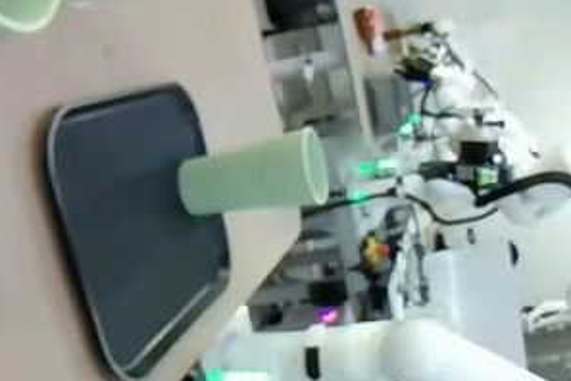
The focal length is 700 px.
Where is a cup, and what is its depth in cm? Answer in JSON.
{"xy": [277, 172], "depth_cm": 75.4}
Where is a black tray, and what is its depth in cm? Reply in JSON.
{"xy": [148, 264], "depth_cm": 72.0}
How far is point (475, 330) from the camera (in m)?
2.559
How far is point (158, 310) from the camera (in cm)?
72.3
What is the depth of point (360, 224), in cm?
255.9
